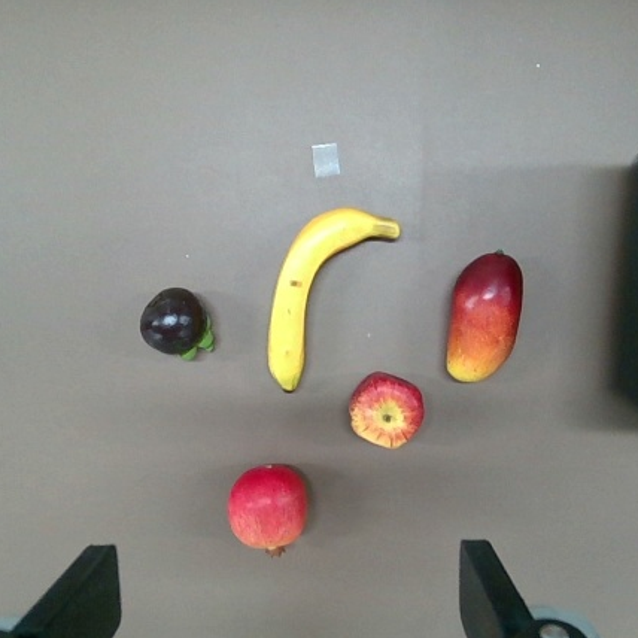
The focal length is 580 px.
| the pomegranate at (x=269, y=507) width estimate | 7.5 cm |
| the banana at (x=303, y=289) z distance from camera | 53.2 cm |
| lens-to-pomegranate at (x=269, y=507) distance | 52.6 cm |
